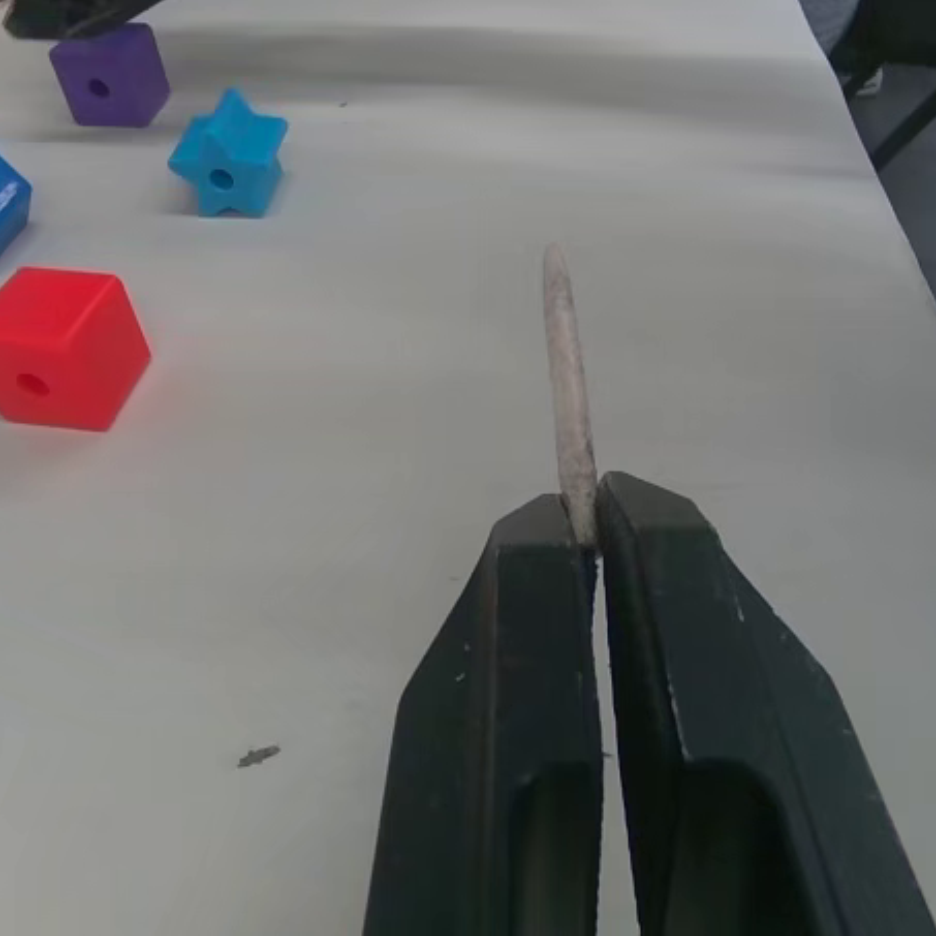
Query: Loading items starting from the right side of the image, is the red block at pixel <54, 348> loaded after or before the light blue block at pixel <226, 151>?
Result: after
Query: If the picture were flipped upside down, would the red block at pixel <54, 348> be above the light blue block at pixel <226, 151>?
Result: yes
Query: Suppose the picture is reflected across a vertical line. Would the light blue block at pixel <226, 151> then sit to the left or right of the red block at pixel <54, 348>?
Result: left
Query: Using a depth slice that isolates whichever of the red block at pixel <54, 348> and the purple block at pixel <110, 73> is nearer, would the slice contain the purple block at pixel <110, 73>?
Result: no
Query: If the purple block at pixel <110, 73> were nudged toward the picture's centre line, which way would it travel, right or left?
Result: right
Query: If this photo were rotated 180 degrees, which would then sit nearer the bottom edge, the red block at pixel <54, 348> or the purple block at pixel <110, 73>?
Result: the purple block
